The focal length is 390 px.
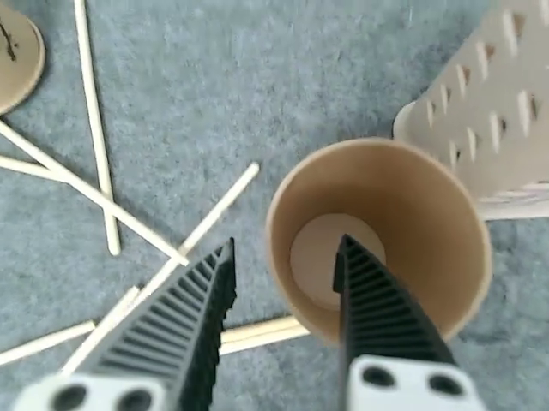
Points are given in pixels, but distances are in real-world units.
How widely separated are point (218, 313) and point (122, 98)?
0.169 metres

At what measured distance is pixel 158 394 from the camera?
0.233 ft

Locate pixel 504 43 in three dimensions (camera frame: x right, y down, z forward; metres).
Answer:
(0.074, -0.052, 0.124)

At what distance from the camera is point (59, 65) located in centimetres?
23.1

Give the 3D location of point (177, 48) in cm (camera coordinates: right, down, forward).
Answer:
(-5.7, -9.5, 23.3)

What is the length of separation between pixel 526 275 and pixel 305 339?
12.5 centimetres

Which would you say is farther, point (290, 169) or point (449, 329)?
point (290, 169)

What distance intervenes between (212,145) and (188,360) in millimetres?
157

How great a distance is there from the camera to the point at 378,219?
0.648ft

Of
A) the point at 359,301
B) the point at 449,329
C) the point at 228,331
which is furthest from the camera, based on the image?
the point at 228,331

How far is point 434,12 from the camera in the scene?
0.237 m

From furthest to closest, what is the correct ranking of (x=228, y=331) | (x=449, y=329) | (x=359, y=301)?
(x=228, y=331), (x=449, y=329), (x=359, y=301)

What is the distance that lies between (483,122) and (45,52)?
239 mm

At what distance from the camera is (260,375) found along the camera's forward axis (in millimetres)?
205

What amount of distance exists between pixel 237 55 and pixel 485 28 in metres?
0.140

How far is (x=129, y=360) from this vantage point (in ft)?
0.273

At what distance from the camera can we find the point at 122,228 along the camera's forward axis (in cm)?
21.7

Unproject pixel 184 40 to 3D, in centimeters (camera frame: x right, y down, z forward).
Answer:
(-5.3, -10.0, 23.4)

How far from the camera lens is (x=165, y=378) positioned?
0.080 m

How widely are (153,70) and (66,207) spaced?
3.70 inches

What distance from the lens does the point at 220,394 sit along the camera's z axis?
20.4cm

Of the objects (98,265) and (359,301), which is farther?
(98,265)

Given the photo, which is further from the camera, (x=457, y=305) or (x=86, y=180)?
(x=86, y=180)
